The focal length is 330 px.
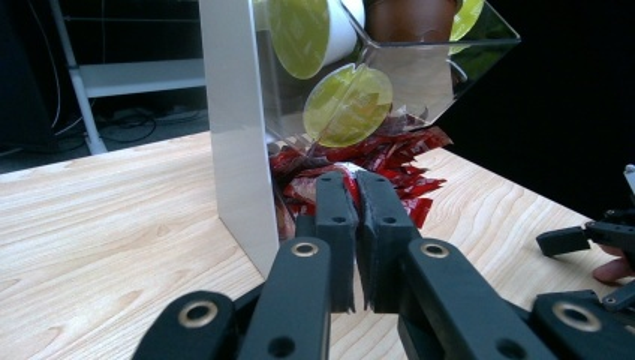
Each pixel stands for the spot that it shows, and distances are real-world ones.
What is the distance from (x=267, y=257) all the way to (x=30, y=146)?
1540mm

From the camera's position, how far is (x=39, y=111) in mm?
1222

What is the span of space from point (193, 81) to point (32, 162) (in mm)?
795

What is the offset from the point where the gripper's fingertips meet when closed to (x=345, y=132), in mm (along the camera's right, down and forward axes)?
(7, -36, 79)

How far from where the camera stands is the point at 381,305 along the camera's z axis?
0.270 ft

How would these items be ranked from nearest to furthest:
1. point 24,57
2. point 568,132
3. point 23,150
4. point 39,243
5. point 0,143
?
point 39,243, point 568,132, point 24,57, point 0,143, point 23,150

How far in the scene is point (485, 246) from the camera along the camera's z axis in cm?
33.8

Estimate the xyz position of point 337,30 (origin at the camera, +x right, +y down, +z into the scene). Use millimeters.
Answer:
(9, -65, 141)

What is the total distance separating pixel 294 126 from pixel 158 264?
0.18m

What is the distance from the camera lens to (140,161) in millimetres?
400

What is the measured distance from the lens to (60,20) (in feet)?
4.13

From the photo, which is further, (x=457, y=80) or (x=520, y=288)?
(x=520, y=288)

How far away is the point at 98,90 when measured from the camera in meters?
1.43

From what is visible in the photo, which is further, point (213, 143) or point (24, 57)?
point (24, 57)

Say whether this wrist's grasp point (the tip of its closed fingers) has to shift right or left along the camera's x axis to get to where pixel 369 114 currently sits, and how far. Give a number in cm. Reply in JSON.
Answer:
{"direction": "right", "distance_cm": 2.0}

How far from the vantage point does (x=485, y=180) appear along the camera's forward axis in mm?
454

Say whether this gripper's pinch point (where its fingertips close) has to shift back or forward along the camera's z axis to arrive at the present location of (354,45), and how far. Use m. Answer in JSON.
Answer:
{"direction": "forward", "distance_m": 0.028}

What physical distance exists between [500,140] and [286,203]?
0.84 m

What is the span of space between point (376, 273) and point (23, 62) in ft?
5.02

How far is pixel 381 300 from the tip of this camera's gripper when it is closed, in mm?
40

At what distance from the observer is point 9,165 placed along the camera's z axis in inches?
53.68

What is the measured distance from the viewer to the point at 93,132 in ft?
4.88

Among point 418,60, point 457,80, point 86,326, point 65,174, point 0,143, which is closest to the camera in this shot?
point 418,60

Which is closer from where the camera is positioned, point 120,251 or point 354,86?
point 354,86

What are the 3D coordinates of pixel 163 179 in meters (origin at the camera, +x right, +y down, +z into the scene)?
(-0.179, -0.001, 0.376)

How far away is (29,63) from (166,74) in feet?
1.88

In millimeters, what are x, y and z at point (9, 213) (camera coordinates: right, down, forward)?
(-290, 31, 304)
